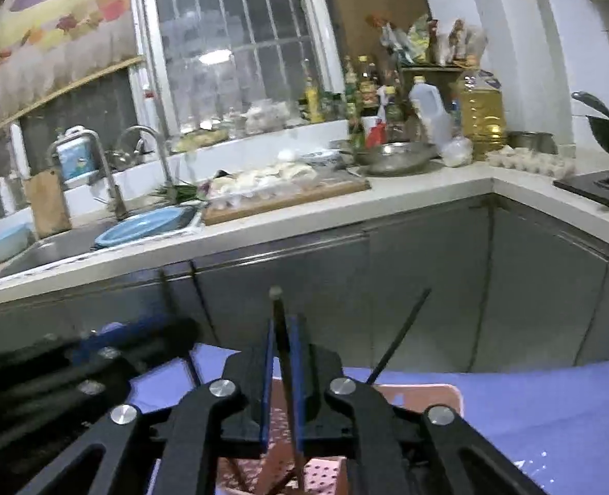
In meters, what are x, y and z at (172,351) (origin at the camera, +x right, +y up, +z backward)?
(-0.056, -0.044, -0.122)

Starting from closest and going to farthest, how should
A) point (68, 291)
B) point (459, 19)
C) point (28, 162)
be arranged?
point (68, 291) < point (459, 19) < point (28, 162)

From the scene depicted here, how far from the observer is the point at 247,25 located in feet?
3.63

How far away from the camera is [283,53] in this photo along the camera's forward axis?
46.67 inches

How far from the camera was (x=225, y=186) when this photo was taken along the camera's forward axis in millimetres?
743

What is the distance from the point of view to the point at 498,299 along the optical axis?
75.9 cm

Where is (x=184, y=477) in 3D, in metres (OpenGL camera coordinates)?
(-0.022, -0.045, -0.046)

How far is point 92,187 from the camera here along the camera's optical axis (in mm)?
995

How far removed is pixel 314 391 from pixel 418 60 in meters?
1.13

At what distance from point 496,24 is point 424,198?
2.648 ft

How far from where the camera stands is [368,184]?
2.385 ft

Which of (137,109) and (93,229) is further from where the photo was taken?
(137,109)

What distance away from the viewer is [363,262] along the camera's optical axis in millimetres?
703

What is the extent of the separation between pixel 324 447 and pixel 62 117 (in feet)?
4.79

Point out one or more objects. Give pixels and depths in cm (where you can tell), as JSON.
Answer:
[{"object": "black chopstick", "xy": [398, 339]}, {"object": "dark chopstick", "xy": [279, 335], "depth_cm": 10.9}]

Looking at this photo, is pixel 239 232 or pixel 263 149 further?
pixel 263 149

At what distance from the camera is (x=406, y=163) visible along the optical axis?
808mm

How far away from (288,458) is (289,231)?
1.539ft
